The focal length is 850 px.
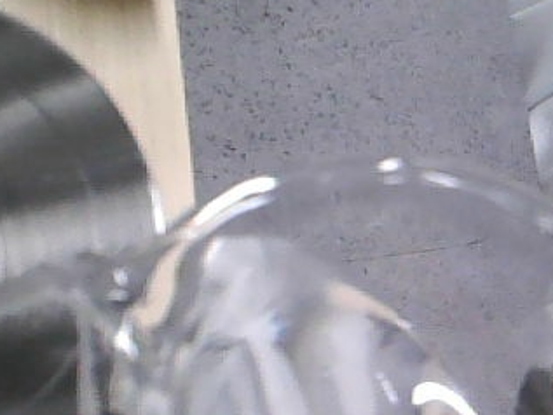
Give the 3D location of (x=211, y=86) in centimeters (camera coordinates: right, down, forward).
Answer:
(-2.3, -4.4, 31.7)

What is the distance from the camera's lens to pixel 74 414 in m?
0.096

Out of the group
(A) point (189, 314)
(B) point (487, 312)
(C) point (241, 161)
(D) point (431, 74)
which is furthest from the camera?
(D) point (431, 74)

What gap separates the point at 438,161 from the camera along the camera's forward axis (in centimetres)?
43.6

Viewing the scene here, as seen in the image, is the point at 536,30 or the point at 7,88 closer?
the point at 7,88

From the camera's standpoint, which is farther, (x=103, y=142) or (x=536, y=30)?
(x=536, y=30)

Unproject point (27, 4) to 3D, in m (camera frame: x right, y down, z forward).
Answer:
(-0.066, -0.055, 0.240)

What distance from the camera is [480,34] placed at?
506 mm

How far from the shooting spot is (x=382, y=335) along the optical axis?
9.5 cm

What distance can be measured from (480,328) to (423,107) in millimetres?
329

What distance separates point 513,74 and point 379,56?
0.159 metres

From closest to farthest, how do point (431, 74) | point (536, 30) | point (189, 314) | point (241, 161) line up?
point (189, 314)
point (241, 161)
point (431, 74)
point (536, 30)

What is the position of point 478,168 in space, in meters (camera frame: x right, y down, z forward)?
(0.113, -0.022, 0.470)

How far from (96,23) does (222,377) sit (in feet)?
0.591

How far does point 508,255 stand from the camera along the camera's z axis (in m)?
0.157

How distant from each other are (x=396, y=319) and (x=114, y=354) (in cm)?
3.1

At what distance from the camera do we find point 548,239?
16.3 cm

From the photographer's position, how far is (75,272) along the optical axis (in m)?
0.105

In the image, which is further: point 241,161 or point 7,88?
point 241,161

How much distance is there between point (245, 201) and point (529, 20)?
48.7cm

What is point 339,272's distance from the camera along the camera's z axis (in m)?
0.092

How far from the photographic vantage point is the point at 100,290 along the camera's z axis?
0.099 m

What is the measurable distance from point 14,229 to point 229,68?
0.739 feet
